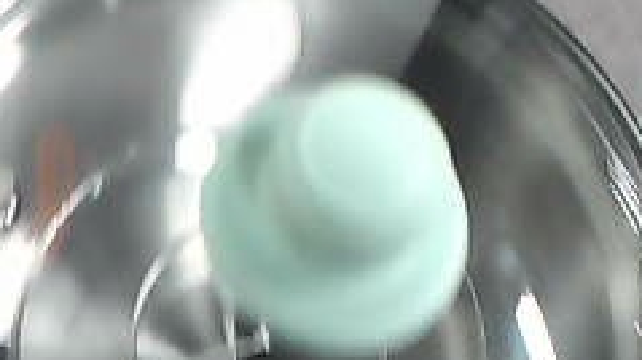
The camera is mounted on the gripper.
1. Exceeds 9cm in width: the knob?
no
2. Measure how far the lid at (283, 294) and the knob at (329, 213) are from each other. Use cm. No need to be exact.
roughly 2cm
